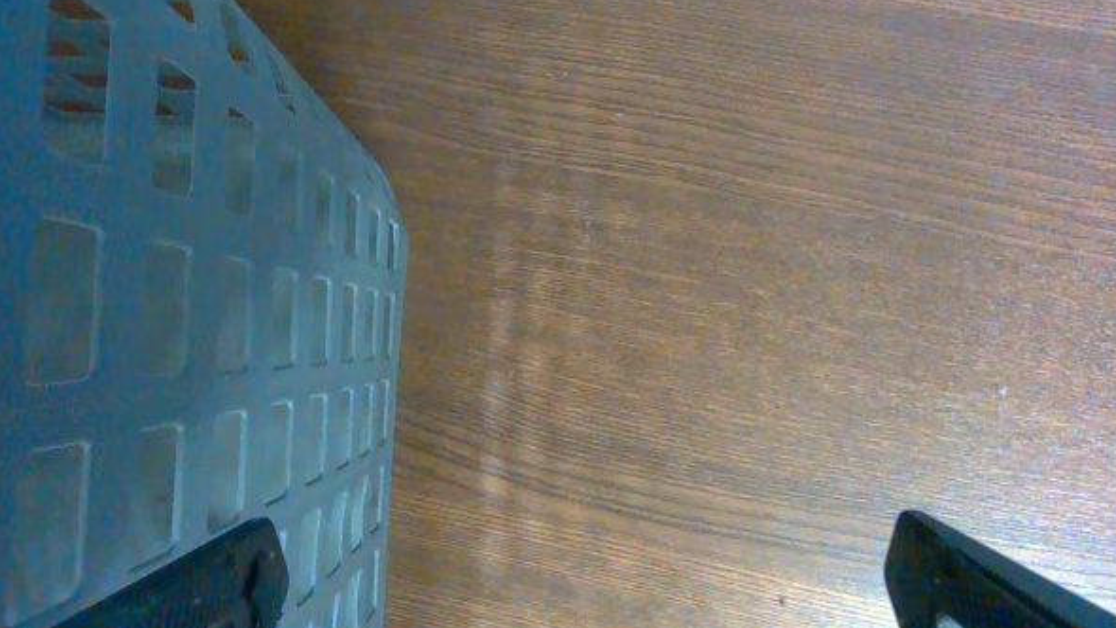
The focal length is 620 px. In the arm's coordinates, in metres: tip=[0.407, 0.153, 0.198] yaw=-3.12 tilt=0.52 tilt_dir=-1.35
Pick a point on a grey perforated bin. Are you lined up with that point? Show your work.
Grey perforated bin: pixel (195, 237)
Spot straight below the gripper: (633, 423)
Offset right in the image ≈ -0.088 m
Offset up in the image ≈ 0.054 m
Image right, in the arm's axes = (cos(yaw), sin(yaw)) = (cos(-3.12), sin(-3.12)) = (-1.000, -0.022)
Image up, in the arm's axes = (-sin(yaw), cos(yaw)) = (0.022, -1.000)
Move = offset right × image right + offset up × image up = -0.088 × (-1.000, -0.022) + 0.054 × (0.022, -1.000) = (0.089, -0.052) m
New position = tip + move = (0.407, 0.153) + (0.089, -0.052) = (0.496, 0.101) m
Distance to move = √(0.089² + (-0.052)²) = 0.103 m
Lined up (within 0.02 m)? 0.103 ≥ 0.02, so no
